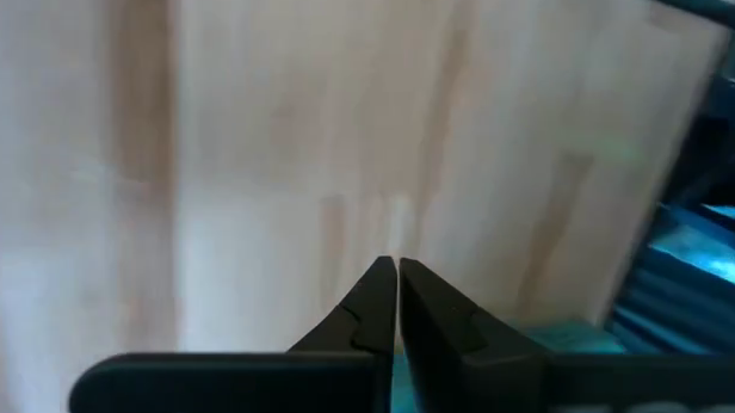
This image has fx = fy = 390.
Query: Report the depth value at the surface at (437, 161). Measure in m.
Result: It's about 0.163 m away.
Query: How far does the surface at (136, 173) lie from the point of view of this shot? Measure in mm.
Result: Looks like 107 mm.
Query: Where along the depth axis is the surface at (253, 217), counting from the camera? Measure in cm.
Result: That's 13.0 cm.
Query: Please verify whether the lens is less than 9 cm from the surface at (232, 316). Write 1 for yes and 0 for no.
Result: 0
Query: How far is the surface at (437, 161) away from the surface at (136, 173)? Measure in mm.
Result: It's about 110 mm.
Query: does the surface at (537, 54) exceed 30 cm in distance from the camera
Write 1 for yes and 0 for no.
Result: 0
